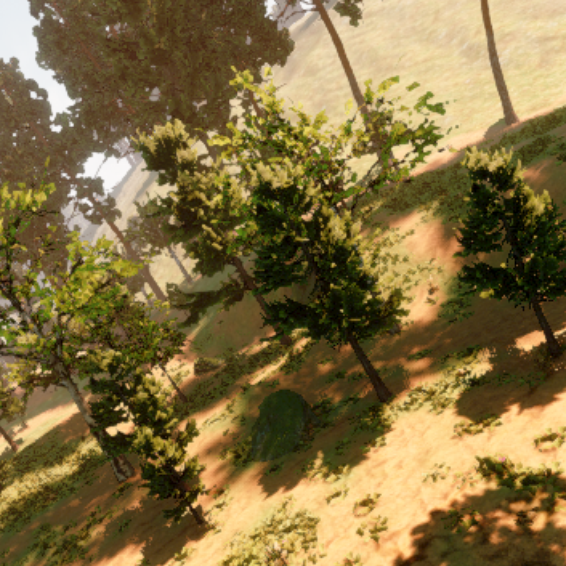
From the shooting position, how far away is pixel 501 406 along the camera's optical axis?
533 inches

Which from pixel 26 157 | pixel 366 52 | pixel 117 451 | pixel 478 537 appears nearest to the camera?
pixel 478 537

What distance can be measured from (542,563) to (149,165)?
1038 inches

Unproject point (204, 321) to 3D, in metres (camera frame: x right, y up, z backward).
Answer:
(-6.19, -3.24, -40.48)

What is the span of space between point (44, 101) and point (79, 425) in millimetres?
38404

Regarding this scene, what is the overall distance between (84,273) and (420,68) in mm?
48757

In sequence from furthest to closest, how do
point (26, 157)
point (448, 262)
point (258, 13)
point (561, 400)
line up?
point (26, 157) > point (258, 13) > point (448, 262) > point (561, 400)

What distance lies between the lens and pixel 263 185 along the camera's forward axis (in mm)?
15653

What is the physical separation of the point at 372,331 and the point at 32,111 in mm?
50749

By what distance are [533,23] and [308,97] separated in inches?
1346

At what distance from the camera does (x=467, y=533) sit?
9.96 meters

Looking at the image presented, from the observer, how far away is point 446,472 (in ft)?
39.5

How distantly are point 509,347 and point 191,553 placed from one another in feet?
38.6

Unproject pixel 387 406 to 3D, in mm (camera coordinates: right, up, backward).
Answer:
(3518, -4222, -16929)

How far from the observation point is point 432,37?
63.7 m

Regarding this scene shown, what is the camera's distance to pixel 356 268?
1585 centimetres

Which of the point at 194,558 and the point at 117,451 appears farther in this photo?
the point at 117,451

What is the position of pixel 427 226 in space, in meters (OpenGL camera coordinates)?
(7.56, 2.78, -27.19)

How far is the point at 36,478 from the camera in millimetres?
28325

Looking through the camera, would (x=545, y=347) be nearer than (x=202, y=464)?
Yes

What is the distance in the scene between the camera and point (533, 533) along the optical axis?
9.16m

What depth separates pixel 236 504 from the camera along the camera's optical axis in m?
15.8

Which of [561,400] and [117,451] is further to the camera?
[117,451]
